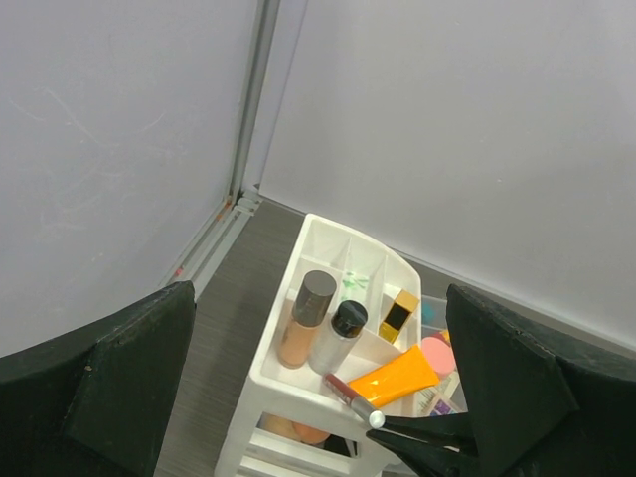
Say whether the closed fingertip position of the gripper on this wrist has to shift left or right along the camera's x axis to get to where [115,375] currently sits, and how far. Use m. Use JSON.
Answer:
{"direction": "left", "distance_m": 0.045}

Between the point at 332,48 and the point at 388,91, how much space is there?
0.396 ft

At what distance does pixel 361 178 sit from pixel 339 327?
0.52 meters

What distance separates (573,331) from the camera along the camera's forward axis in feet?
3.01

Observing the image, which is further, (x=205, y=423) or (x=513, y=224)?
(x=513, y=224)

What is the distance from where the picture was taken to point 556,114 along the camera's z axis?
701 mm

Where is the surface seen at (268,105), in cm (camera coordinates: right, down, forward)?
(-9.3, -25.3, 82.1)

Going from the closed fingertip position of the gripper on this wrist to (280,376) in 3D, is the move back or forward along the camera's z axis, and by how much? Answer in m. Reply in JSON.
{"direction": "forward", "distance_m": 0.280}

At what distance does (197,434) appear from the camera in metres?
0.56

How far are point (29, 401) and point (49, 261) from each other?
0.42m

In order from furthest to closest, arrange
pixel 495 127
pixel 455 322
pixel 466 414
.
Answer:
1. pixel 495 127
2. pixel 466 414
3. pixel 455 322

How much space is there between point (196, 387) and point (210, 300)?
152 mm

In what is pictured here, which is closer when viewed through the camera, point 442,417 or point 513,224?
point 442,417

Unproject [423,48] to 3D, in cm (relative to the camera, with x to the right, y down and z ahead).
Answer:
(17.2, -30.9, 69.3)

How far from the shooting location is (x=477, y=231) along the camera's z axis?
875mm

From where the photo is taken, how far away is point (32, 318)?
0.43m

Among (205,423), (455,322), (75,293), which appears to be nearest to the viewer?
(455,322)

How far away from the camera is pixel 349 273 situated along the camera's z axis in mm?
557

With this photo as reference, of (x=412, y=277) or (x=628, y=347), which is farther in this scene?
(x=628, y=347)

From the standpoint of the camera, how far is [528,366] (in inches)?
3.48

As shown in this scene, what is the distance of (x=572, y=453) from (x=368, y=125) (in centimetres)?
76.7

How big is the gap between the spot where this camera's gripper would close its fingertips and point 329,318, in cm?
26.6

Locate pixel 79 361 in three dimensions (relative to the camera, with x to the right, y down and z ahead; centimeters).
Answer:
(-4.5, 2.3, 8.1)

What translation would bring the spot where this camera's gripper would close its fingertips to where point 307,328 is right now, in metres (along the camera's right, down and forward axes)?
(-0.010, 0.064, 0.246)

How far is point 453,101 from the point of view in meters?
0.73

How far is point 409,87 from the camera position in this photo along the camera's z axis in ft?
2.42

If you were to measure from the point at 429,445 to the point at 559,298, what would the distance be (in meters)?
0.76
